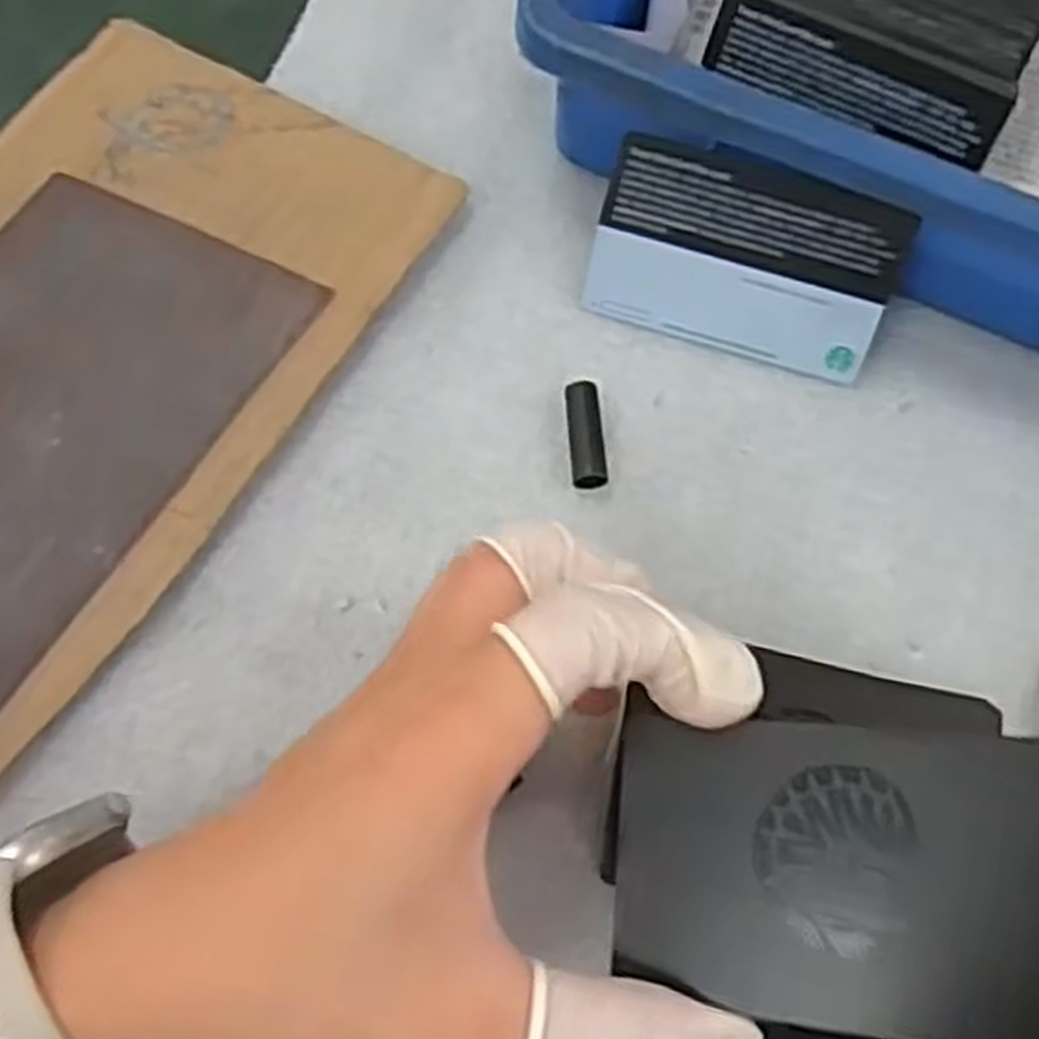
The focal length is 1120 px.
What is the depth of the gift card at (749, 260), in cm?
32.5
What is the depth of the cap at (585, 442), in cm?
32.1
